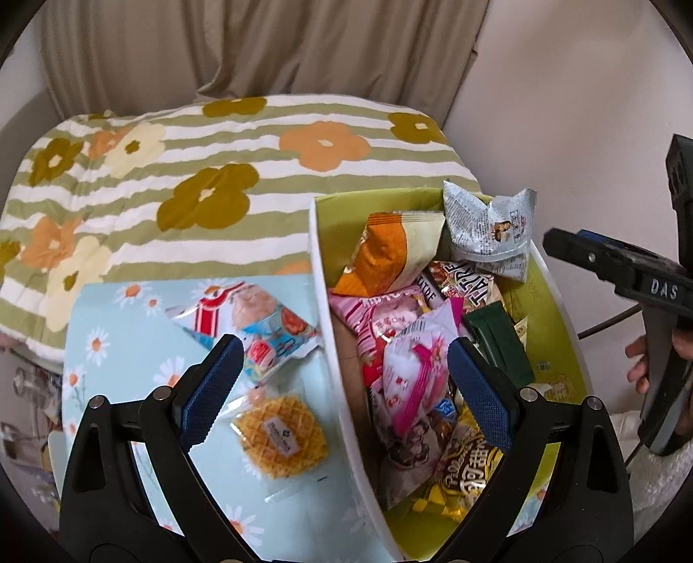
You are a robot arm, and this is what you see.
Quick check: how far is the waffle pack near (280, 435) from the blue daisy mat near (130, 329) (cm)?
23 centimetres.

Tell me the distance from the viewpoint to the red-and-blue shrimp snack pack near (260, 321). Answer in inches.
9 inches.

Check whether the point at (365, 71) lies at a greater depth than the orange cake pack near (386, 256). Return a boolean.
True

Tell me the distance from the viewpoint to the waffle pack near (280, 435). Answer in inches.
8 inches.

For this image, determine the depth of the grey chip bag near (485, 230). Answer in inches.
10 inches.

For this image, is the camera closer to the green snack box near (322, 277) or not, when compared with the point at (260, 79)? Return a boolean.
True

